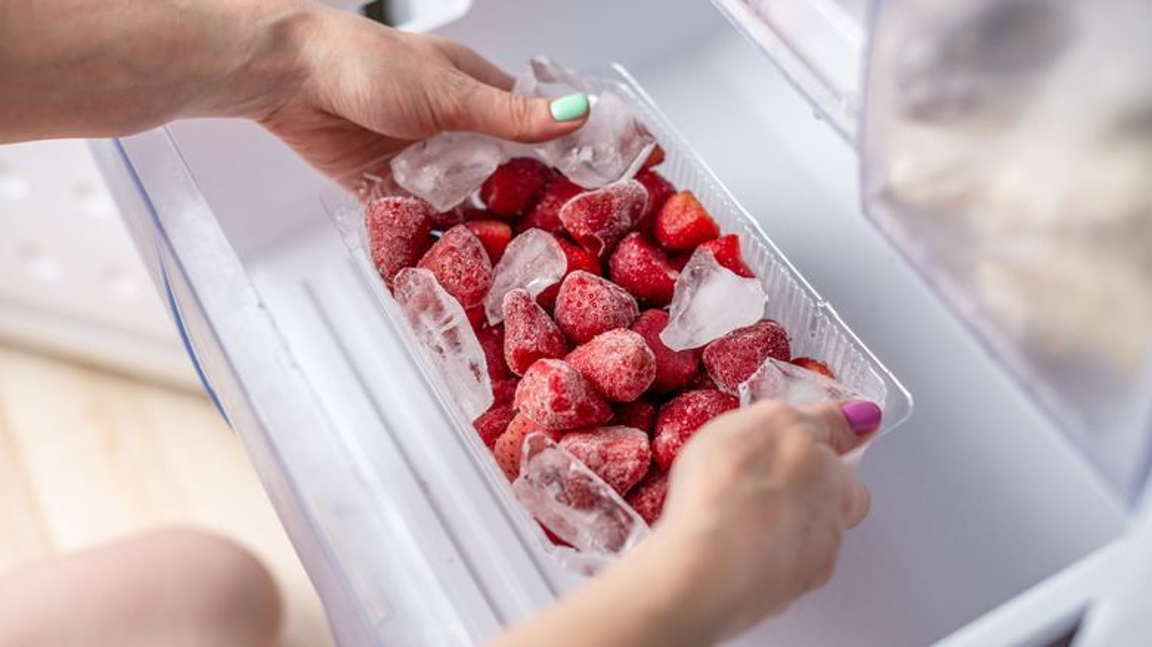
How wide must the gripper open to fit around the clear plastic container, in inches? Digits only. 6.6
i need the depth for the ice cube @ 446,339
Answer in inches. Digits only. 21.6
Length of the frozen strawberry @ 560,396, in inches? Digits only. 1.3
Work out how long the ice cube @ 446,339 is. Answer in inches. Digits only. 2.4
